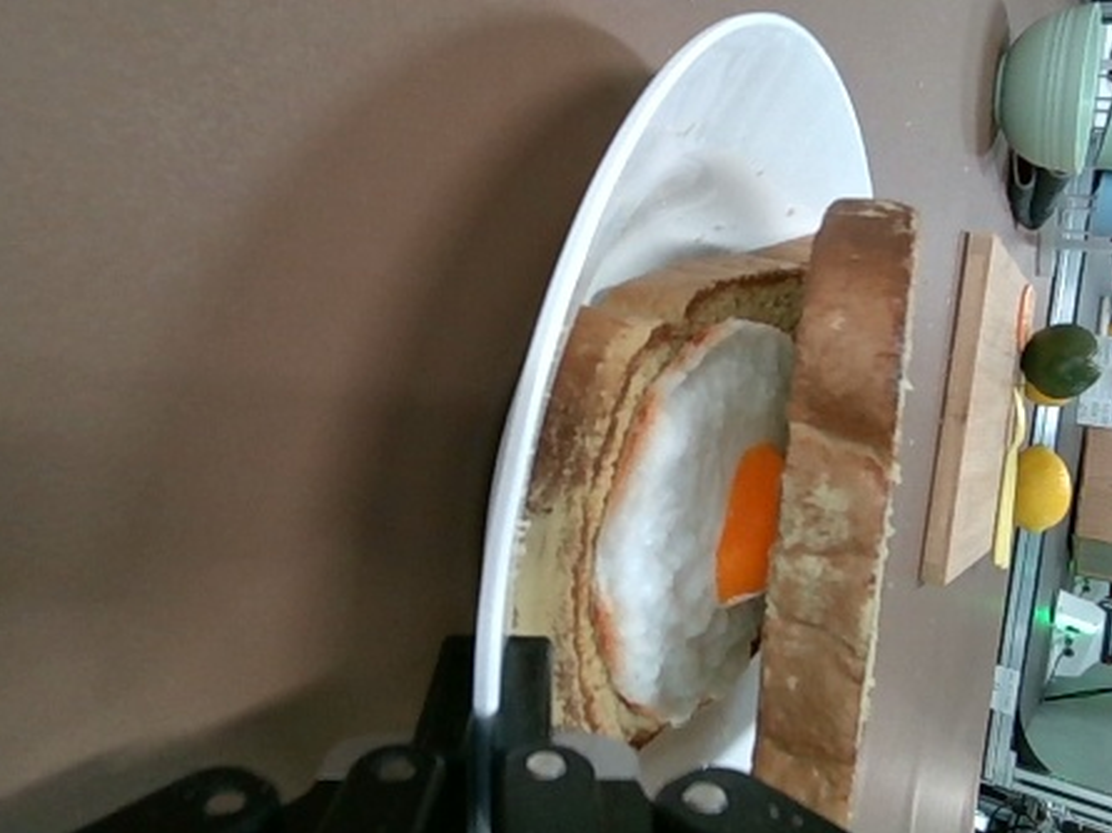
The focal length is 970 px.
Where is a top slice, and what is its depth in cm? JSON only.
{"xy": [846, 467], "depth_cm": 16.4}
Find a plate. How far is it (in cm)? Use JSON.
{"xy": [709, 155], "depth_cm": 21.7}
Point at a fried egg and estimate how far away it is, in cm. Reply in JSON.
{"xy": [709, 517], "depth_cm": 18.1}
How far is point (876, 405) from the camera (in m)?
0.164
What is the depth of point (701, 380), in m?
0.177
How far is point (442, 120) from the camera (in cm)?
16.7
